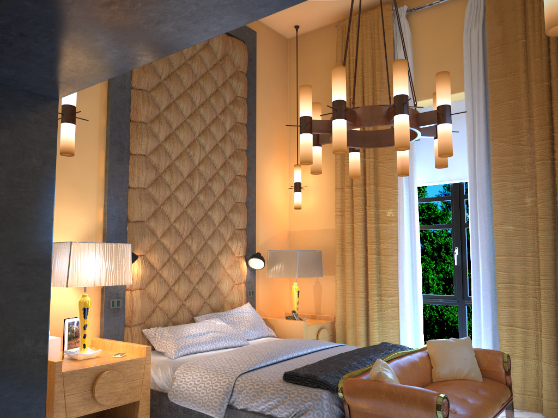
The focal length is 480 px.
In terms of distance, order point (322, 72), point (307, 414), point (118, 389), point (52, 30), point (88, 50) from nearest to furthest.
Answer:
point (52, 30) → point (88, 50) → point (307, 414) → point (118, 389) → point (322, 72)

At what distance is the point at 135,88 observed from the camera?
425 centimetres

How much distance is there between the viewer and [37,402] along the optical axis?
2260mm

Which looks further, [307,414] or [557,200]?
[557,200]

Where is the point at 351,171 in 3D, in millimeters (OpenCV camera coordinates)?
(560, -369, 3749)

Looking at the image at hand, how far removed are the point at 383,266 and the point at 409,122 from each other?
2322 millimetres

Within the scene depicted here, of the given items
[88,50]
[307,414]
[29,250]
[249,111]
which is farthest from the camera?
[249,111]

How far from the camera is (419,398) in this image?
100 inches

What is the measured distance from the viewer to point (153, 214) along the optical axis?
14.1 ft

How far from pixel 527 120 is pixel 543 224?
95cm

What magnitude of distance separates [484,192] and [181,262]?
291cm

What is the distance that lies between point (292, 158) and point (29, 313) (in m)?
4.25

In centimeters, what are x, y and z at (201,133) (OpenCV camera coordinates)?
(-78, -86, 484)

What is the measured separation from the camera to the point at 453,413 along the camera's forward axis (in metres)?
2.88

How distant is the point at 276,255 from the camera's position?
5.27 meters

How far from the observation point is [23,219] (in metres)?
2.25

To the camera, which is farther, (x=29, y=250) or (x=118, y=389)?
(x=118, y=389)

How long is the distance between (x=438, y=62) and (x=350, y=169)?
2.10m

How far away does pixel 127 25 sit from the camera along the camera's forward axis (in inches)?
66.0

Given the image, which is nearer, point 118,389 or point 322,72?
point 118,389

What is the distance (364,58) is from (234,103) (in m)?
1.53

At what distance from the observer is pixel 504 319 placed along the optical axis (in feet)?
14.3

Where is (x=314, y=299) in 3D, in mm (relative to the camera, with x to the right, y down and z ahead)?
(418, 959, 5750)
